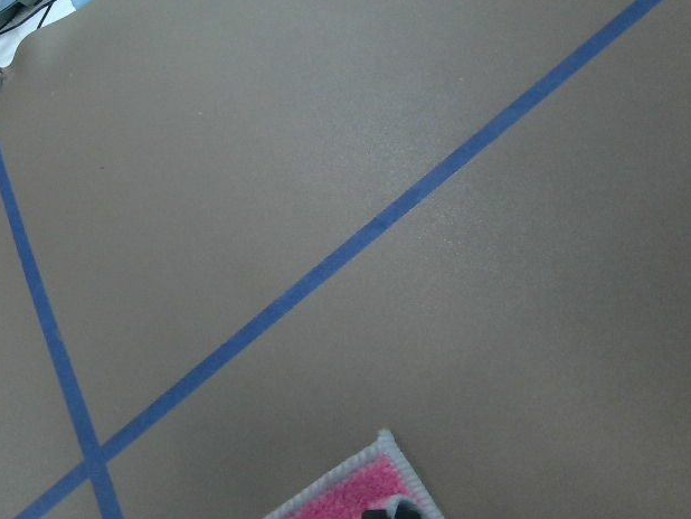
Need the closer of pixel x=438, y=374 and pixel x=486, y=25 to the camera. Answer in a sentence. Of the two, pixel x=438, y=374 and pixel x=486, y=25, the one nearest the camera is pixel x=438, y=374.
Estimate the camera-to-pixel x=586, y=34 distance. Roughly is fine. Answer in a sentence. The z-distance from the camera to pixel x=586, y=34 is 27 centimetres.
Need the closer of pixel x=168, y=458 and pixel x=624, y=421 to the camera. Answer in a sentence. In this photo, of pixel x=168, y=458 and pixel x=624, y=421, the one closer to the camera is pixel x=624, y=421.
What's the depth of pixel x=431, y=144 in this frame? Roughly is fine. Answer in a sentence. From the viewpoint of this photo, pixel x=431, y=144 is 27 centimetres away.
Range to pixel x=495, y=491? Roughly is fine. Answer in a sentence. The depth of pixel x=495, y=491 is 19 centimetres.
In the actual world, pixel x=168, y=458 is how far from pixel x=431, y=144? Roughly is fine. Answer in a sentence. A string stretched from pixel x=168, y=458 to pixel x=431, y=144 would measure 20 centimetres.
